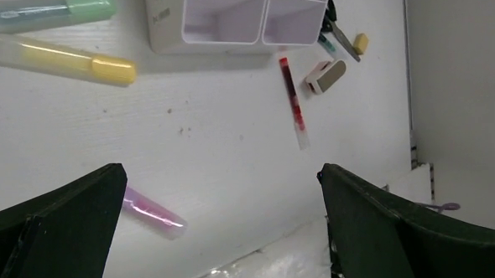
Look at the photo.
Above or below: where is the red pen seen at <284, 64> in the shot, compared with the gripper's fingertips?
Above
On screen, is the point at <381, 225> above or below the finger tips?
Below
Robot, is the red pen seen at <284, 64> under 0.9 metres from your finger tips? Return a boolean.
True
